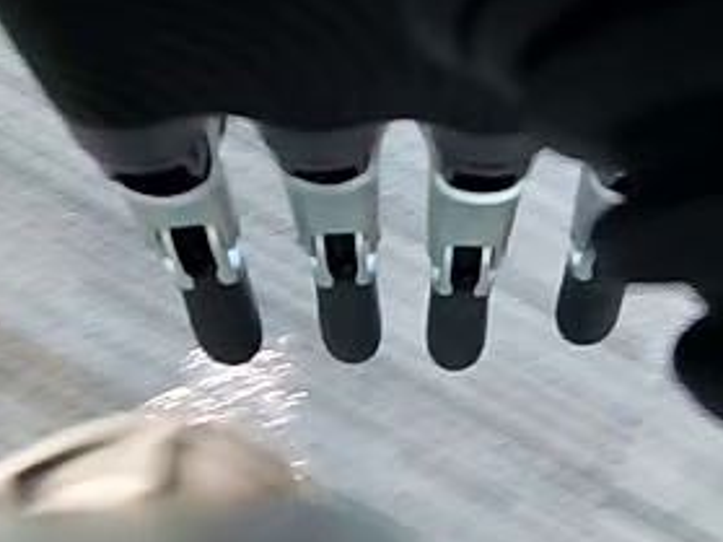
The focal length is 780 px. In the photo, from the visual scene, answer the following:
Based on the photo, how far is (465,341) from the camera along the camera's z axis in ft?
0.622

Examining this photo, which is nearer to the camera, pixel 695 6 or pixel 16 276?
pixel 695 6

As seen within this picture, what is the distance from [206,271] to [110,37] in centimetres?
6.7

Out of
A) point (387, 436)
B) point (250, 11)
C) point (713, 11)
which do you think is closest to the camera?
point (713, 11)

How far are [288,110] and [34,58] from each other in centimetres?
2.8

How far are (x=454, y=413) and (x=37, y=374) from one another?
0.324 meters

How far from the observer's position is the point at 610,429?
590 mm

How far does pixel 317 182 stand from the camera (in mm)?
145

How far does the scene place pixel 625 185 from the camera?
3.00 inches

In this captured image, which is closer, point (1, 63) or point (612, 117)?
point (612, 117)

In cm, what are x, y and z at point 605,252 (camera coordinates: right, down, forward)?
(2.3, -0.2, 7.3)

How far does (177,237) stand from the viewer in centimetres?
14.4

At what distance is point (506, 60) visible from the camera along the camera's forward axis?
0.229 ft

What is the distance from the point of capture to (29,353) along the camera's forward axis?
627 millimetres

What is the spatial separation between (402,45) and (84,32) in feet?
0.109

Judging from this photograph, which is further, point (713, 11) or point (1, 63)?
point (1, 63)

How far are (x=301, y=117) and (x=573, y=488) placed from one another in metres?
0.538

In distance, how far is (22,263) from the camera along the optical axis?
648 millimetres

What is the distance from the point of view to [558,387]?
1.974ft

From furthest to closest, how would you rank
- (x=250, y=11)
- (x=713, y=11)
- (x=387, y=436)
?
(x=387, y=436) → (x=250, y=11) → (x=713, y=11)

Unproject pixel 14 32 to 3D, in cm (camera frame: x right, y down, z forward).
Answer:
(-3.7, -2.5, 9.5)

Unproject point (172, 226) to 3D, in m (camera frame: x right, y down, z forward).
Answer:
(-0.032, -0.007, 0.142)

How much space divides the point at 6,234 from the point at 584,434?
479mm
